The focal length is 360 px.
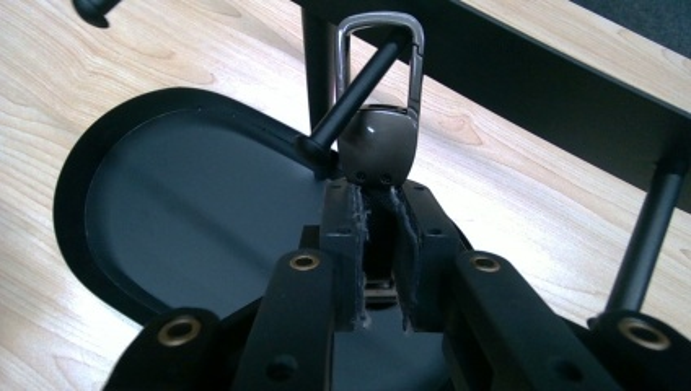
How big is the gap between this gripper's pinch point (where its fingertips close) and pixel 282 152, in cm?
16.9

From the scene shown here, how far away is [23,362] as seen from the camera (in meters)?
0.228

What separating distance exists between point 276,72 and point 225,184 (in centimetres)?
10.2

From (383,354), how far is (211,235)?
146 mm

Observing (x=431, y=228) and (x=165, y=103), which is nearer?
(x=431, y=228)

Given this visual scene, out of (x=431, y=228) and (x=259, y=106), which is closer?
(x=431, y=228)

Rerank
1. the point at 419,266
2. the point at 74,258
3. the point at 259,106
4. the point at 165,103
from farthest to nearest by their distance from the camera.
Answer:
the point at 259,106
the point at 165,103
the point at 74,258
the point at 419,266

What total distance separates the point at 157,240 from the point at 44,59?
0.575ft

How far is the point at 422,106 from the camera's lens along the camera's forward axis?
0.946 ft

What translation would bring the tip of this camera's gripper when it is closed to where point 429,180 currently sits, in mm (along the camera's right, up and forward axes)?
(56, 18, 161)

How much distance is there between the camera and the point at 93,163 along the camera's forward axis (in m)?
0.250

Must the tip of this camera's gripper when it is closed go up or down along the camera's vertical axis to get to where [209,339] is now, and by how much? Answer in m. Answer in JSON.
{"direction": "down", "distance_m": 0.016}

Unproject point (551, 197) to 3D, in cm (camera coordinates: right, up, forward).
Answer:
(16.2, -0.2, 27.6)

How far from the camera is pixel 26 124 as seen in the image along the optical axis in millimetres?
264

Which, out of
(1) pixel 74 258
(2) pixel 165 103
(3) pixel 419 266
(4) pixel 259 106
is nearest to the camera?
(3) pixel 419 266

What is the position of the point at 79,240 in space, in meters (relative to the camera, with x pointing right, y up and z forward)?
(-0.179, -0.030, 0.237)

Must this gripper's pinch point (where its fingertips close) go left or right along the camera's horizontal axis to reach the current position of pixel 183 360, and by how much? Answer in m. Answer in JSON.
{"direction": "left", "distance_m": 0.033}

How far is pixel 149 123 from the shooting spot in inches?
10.42

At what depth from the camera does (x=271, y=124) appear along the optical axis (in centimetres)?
25.7

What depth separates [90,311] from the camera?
0.237 m

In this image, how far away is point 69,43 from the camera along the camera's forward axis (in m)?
0.281

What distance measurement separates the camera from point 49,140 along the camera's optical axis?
0.262 metres

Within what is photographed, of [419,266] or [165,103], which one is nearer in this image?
[419,266]

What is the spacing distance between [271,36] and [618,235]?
1.048ft

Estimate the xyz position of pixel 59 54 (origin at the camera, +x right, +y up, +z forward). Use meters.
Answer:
(-0.226, 0.111, 0.278)

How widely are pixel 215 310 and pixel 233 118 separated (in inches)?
5.48

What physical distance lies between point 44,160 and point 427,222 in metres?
0.299
